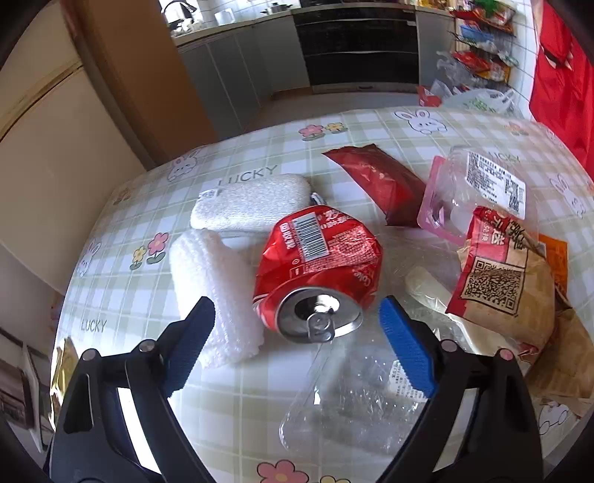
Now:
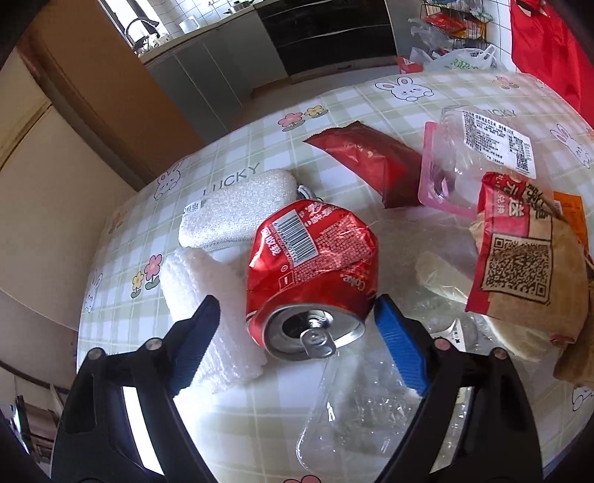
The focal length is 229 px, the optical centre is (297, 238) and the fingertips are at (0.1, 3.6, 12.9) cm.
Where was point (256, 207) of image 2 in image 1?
[271, 205]
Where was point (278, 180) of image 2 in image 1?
[295, 184]
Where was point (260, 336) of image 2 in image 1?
[272, 313]
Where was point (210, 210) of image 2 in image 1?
[226, 199]
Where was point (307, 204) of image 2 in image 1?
[326, 209]
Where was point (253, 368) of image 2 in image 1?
[252, 346]
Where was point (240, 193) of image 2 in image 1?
[257, 189]
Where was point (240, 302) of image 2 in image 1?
[248, 286]
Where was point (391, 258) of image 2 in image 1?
[387, 269]
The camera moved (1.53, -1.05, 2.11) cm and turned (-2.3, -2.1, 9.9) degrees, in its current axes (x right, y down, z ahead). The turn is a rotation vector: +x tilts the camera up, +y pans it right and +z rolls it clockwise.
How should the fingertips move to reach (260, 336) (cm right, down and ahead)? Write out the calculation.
Same point in image 1: (272, 313)
Lens distortion: small
Without the rotation = (272, 313) rotated by (2.3, 2.1, -9.9) degrees = (293, 305)
Shift in x = 293 − 260 = 33 px
Pixels from centre = 293 − 297 = -4 px
Depth = (focal length × move right − pixels from centre × move ahead) / shift = (229 × 1.53 − (-4) × 2.11) / 33 = (350.37 − (-8.44)) / 33 = 358.81 / 33 = 10.9 cm
Right of the camera ≈ -1.9 cm
Down from the camera ≈ 5.0 cm
From the fingertips = (right, down, depth) − fingertips = (-1.9, 5.0, 10.9) − (0.1, 3.6, 12.9) = (-2.0, 1.4, -2.0) cm
Between the fingers? yes
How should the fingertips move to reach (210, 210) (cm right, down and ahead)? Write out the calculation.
Same point in image 1: (226, 199)
Lens distortion: too large to triangulate
Depth ≈ 24.5 cm
Right of the camera ≈ -9.9 cm
Down from the camera ≈ -3.2 cm
From the fingertips = (right, down, depth) − fingertips = (-9.9, -3.2, 24.5) − (0.1, 3.6, 12.9) = (-10.0, -6.8, 11.6) cm
Between the fingers? no
